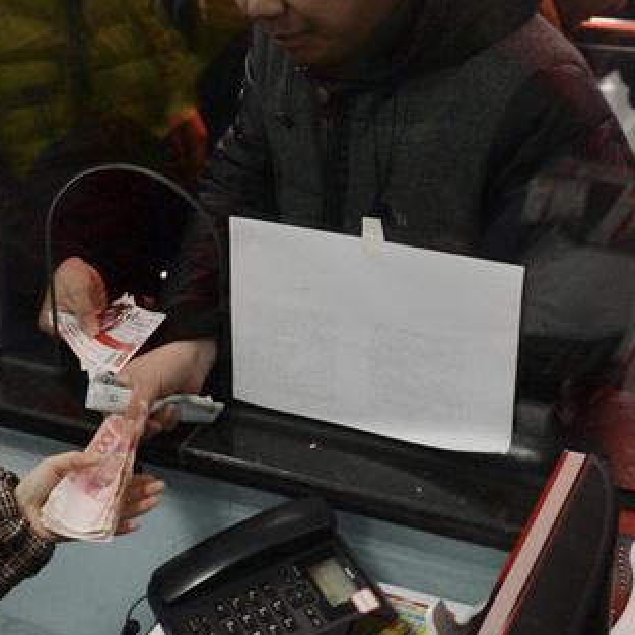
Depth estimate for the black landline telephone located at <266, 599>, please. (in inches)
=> In this image, the depth of the black landline telephone located at <266, 599> is roughly 67.7 in.
